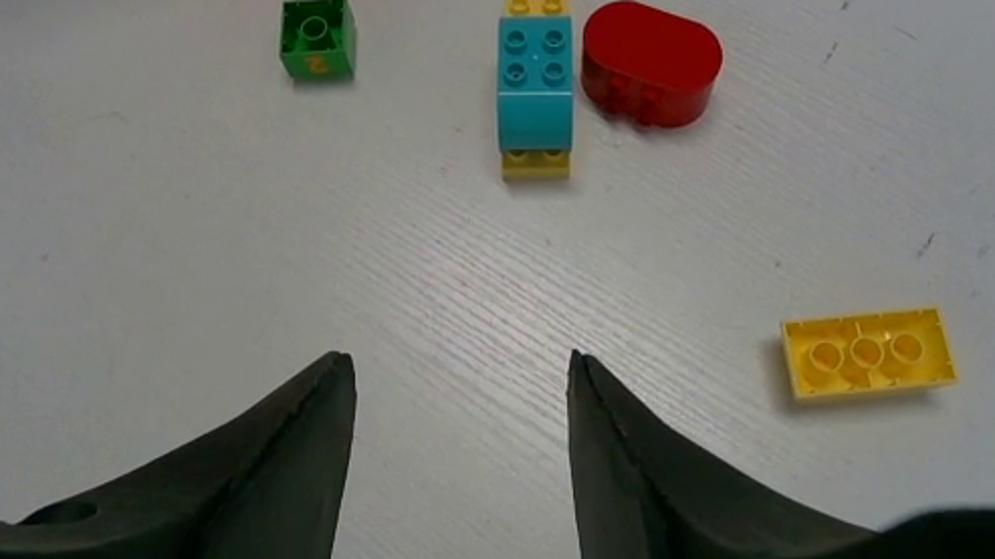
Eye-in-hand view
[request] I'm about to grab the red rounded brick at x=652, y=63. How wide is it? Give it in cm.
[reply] 5.9cm.
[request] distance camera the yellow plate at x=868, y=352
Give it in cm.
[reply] 32.1cm.
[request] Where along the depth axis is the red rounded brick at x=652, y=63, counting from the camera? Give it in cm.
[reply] 34.9cm.
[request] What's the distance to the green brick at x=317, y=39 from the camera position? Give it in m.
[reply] 0.376m.
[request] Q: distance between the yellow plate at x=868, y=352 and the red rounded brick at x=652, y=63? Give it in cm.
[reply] 15.3cm.
